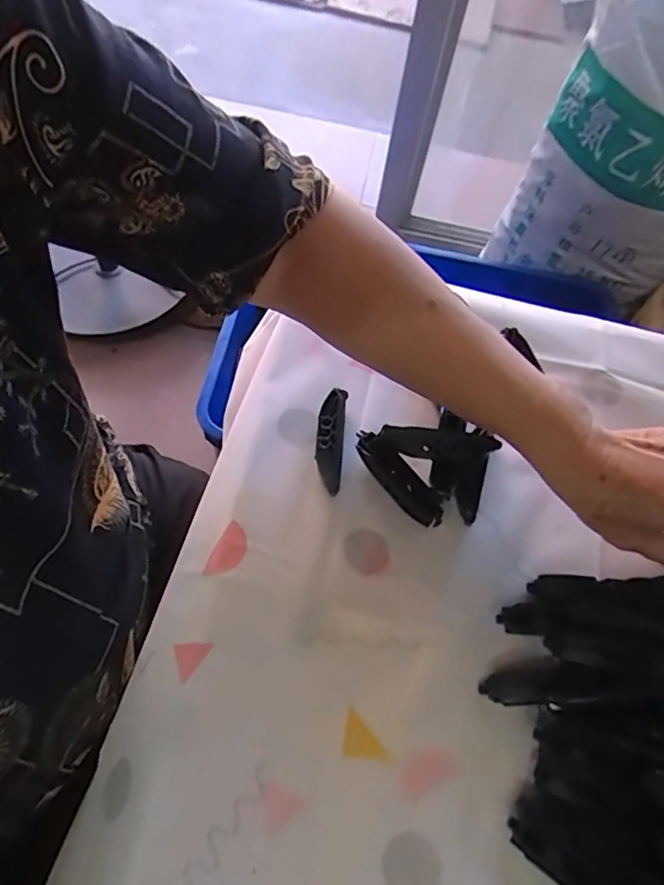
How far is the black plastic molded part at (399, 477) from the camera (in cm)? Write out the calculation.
Edges: (384, 426), (430, 527)
Real size ≈ 7.7 cm
Size in the image = √((430 − 384)² + (527 − 426)²) = 111 px
Focal length ≈ 550 px
Depth = focal length × real size / size in the image = 550 × 7.7 / 111 = 38.2 cm
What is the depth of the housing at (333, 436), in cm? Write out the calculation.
Edges: (339, 388), (330, 496)
Real size ≈ 7.7 cm
Size in the image = √((339 − 330)² + (496 − 388)²) = 108 px
Depth = focal length × real size / size in the image = 550 × 7.7 / 108 = 39.2 cm
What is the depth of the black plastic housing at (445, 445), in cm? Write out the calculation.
Edges: (374, 437), (500, 448)
Real size ≈ 8.8 cm
Size in the image = √((500 − 374)² + (448 − 437)²) = 126 px
Depth = focal length × real size / size in the image = 550 × 8.8 / 126 = 38.4 cm
